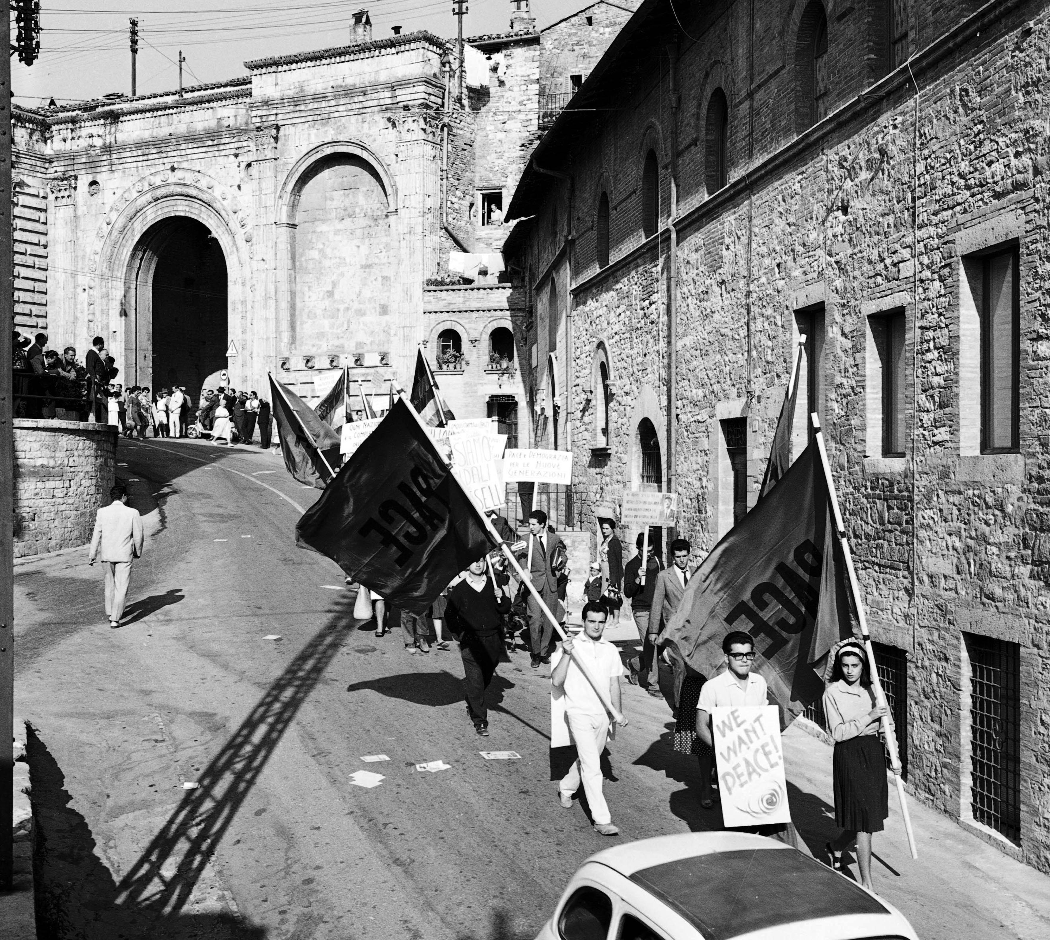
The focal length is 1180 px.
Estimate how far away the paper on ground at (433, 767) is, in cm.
1018.0
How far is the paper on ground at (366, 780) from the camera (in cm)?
979.7
